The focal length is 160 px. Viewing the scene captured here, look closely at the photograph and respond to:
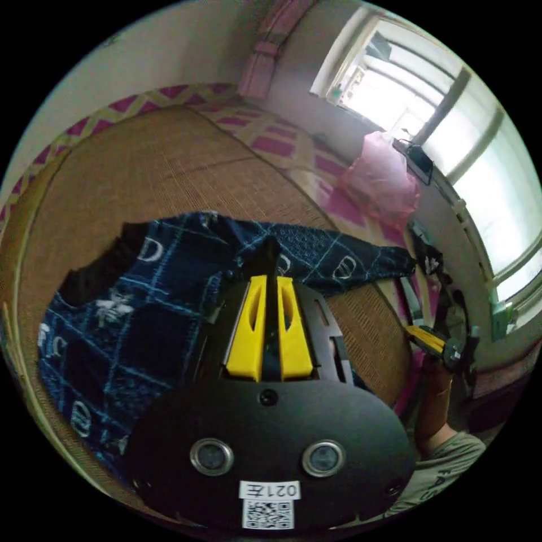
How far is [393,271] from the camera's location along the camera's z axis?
1.558 ft

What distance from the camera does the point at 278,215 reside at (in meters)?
0.422

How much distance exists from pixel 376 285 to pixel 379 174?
52.9 centimetres

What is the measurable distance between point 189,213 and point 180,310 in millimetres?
207

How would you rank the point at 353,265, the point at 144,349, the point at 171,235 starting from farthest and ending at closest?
the point at 353,265
the point at 171,235
the point at 144,349

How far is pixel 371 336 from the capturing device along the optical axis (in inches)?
13.92

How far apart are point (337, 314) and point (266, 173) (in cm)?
51.5

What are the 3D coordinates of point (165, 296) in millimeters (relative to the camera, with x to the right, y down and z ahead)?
(-187, 34, 236)

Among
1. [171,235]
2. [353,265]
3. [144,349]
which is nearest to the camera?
[144,349]

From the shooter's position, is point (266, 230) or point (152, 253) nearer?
point (152, 253)

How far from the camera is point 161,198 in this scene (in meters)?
0.336

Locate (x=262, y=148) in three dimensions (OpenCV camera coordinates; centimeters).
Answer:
(-5.3, -58.6, 58.9)

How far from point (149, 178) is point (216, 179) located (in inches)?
8.93

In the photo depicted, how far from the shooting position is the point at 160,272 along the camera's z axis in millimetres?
249

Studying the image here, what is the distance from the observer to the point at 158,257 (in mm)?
257

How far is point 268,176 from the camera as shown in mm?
495

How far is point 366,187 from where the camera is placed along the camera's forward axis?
1.948ft

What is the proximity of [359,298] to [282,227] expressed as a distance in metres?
0.276

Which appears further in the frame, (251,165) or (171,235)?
(251,165)

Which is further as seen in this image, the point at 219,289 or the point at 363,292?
the point at 363,292

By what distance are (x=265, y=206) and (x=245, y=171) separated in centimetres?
18.6

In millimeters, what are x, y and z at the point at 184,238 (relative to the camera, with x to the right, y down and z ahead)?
(-181, -77, 285)

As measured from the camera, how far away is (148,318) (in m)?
0.211
